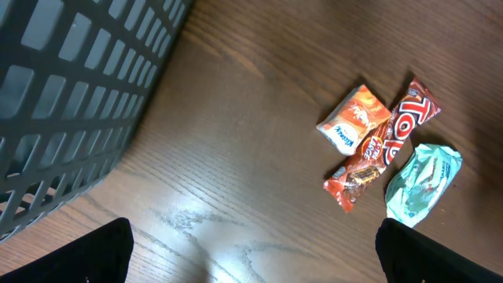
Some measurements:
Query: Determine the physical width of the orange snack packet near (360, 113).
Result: 4.5 cm
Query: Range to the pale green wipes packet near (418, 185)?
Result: 30.5 cm
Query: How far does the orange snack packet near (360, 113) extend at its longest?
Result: 7.4 cm
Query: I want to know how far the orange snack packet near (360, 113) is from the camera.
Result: 29.5 cm
